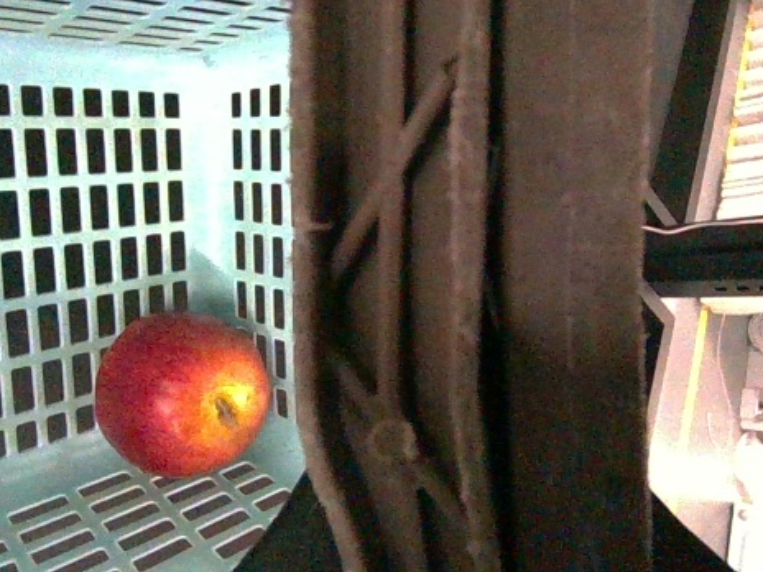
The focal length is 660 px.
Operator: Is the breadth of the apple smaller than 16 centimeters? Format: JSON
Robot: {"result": true}
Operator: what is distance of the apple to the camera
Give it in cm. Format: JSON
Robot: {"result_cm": 27.9}
